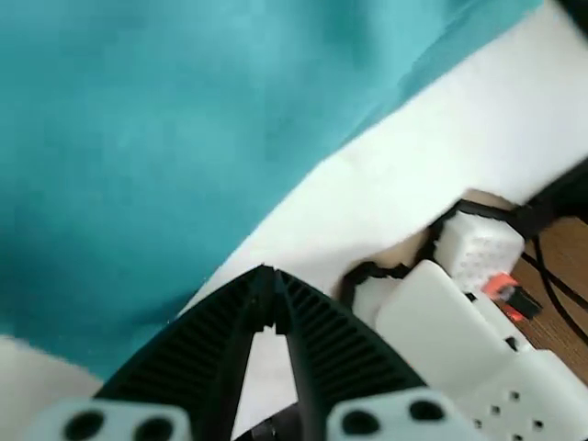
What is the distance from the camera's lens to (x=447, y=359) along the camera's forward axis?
165mm

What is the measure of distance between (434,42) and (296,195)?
0.228ft

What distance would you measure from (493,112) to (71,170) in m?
0.158

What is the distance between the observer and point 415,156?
6.68 inches

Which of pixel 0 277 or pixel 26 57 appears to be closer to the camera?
pixel 26 57

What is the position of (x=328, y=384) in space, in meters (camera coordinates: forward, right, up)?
(0.086, 0.007, -0.034)

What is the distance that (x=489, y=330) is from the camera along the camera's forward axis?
6.19 inches

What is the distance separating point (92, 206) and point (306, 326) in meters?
0.073

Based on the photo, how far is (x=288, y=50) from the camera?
119 mm

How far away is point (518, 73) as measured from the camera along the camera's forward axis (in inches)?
6.44

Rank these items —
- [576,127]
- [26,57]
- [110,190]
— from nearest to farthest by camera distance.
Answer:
1. [26,57]
2. [110,190]
3. [576,127]

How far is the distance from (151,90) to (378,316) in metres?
0.144

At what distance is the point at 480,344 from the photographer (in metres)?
0.157

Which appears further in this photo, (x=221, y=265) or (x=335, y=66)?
(x=221, y=265)

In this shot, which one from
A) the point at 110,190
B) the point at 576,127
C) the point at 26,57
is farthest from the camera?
the point at 576,127

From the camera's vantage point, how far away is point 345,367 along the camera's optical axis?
3.54 inches

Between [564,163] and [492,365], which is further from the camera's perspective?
[564,163]

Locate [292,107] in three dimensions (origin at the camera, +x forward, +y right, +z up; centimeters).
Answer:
(13.2, 0.0, 3.6)

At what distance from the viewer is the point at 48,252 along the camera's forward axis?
0.127 metres

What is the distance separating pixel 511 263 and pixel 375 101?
0.498 ft

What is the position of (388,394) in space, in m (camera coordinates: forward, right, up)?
(0.080, 0.018, -0.033)

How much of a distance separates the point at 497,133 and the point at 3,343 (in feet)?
0.688

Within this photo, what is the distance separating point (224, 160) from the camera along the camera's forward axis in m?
0.134
